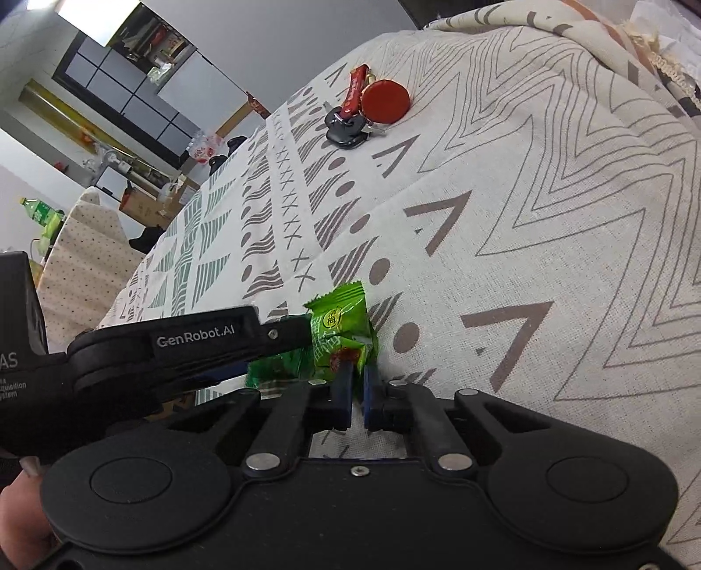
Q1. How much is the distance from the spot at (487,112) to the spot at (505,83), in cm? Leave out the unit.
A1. 2.4

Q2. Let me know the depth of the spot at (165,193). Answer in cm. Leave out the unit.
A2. 273.1

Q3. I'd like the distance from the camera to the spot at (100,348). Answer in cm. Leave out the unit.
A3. 8.2

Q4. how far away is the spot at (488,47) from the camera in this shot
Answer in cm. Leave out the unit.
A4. 17.1

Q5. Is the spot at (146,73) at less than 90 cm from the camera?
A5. No.

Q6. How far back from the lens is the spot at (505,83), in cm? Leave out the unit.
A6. 16.4

